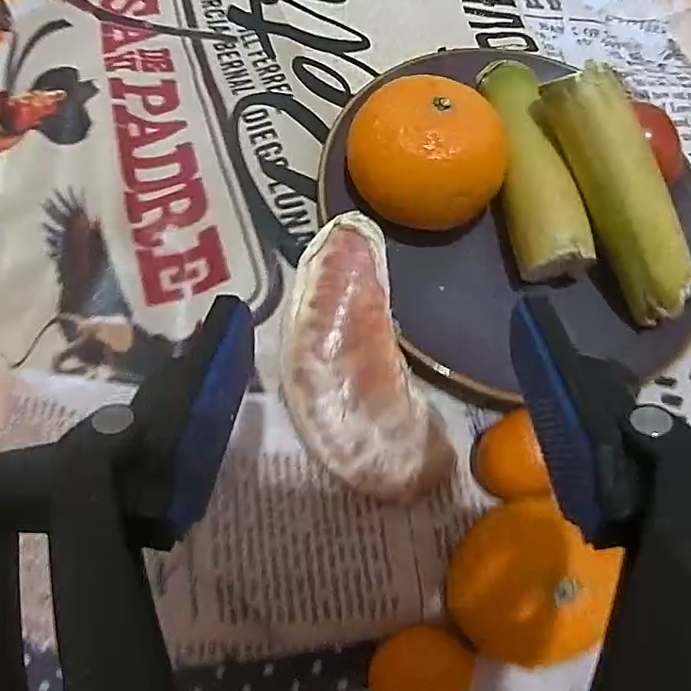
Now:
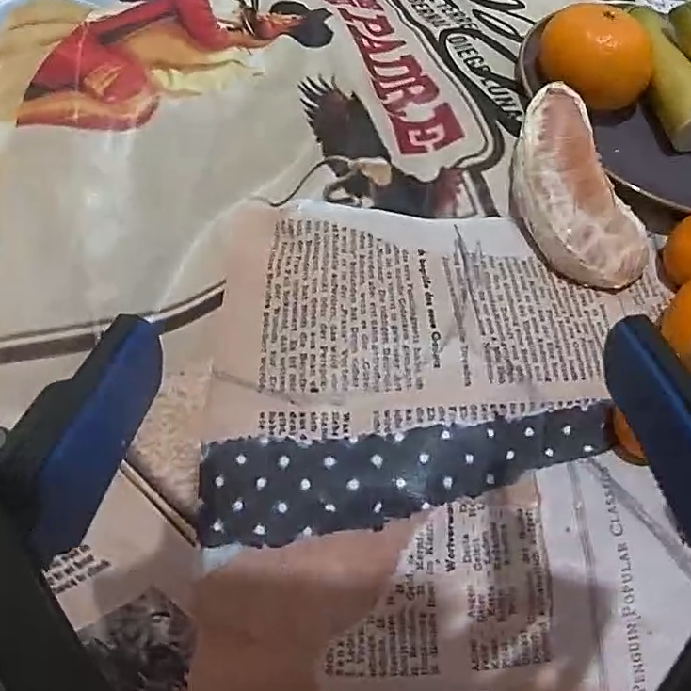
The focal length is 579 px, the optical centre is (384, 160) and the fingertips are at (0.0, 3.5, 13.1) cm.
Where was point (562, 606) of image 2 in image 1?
out of view
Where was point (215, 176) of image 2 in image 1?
out of view
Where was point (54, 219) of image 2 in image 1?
out of view
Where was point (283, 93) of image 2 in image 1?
[21, 218]
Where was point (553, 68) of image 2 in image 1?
[361, 177]
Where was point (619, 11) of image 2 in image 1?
[467, 83]
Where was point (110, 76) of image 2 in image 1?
out of view
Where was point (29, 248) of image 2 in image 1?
out of view
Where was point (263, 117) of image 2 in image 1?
out of view
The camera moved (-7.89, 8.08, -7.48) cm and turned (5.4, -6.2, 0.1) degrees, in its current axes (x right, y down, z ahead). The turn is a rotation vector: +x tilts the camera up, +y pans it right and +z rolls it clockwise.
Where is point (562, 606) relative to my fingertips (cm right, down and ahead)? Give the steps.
In image 1: out of view, so can't triangulate
Estimated depth ~ 14.7 cm
Right of the camera ~ 6.1 cm
Down from the camera ~ 15.3 cm
Offset = (right, down, depth) - fingertips = (6.1, 15.3, 14.7) - (0.0, 3.5, 13.1) = (6.1, 11.8, 1.6) cm
If I closed now, would that point be between the fingertips? no
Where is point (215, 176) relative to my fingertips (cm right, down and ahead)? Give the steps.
In image 1: out of view, so can't triangulate
Estimated depth ~ 26.6 cm
Right of the camera ~ -8.0 cm
Down from the camera ~ 0.8 cm
Offset = (right, down, depth) - fingertips = (-8.0, 0.8, 26.6) - (0.0, 3.5, 13.1) = (-8.0, -2.7, 13.5) cm
If I closed now, would that point be between the fingertips? no
